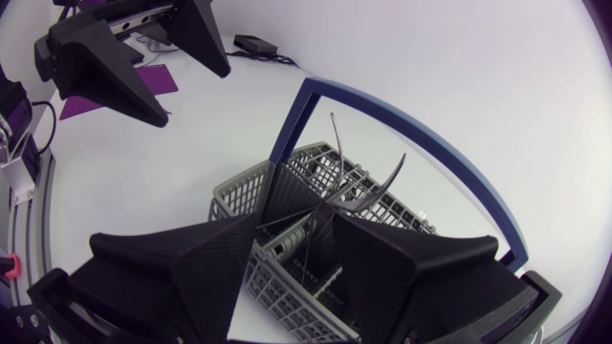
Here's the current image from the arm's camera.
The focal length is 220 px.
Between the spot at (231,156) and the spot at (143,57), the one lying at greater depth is the spot at (143,57).
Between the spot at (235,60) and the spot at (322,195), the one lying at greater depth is the spot at (235,60).
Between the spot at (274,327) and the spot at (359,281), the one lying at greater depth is the spot at (274,327).
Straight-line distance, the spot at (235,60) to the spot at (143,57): 0.371 m.
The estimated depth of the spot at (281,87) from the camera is 0.677 m.
